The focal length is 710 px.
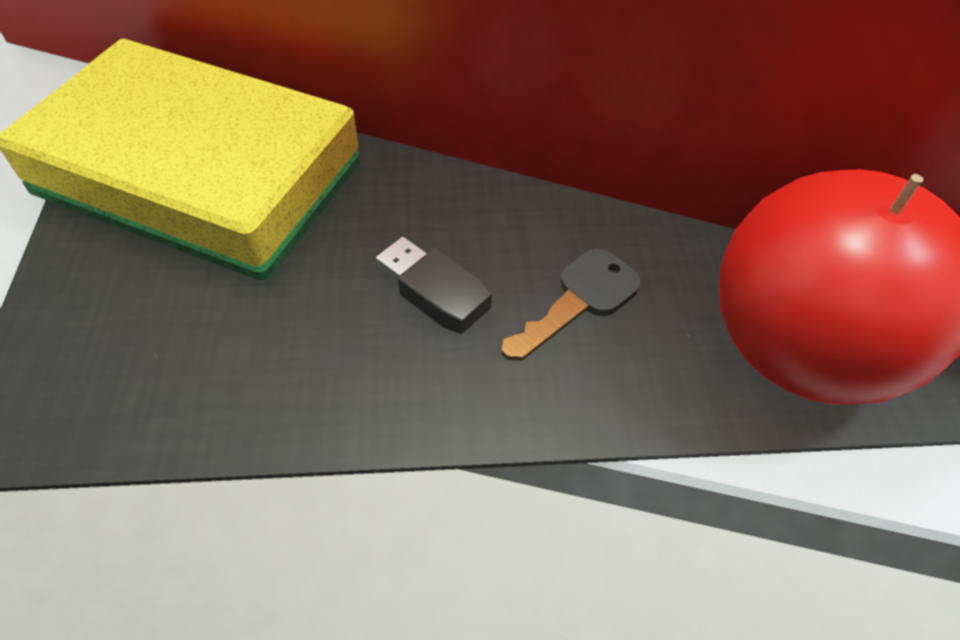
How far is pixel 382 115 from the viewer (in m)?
0.258

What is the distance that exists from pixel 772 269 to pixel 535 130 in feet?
0.323

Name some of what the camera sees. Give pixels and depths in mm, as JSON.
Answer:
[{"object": "plug", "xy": [436, 285], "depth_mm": 214}]

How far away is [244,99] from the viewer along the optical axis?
240 mm

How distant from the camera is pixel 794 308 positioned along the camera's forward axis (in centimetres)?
17.1

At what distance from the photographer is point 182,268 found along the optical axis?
22.8cm

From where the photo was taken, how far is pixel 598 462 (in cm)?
19.4

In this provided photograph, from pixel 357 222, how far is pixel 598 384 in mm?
98

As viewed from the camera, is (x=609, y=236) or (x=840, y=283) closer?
(x=840, y=283)

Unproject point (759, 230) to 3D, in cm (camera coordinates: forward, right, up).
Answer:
(18.2, 7.1, 2.3)

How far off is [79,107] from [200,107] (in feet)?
0.130

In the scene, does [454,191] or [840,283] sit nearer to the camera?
[840,283]

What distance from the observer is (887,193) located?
17.2cm

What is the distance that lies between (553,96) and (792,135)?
0.238ft

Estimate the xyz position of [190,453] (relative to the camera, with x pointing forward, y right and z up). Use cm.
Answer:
(19.0, -7.7, -3.6)

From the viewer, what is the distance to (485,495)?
3.546 ft

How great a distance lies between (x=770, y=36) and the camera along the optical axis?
0.190 m

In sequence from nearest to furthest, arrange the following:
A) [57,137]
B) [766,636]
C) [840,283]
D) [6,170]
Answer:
[840,283], [57,137], [6,170], [766,636]
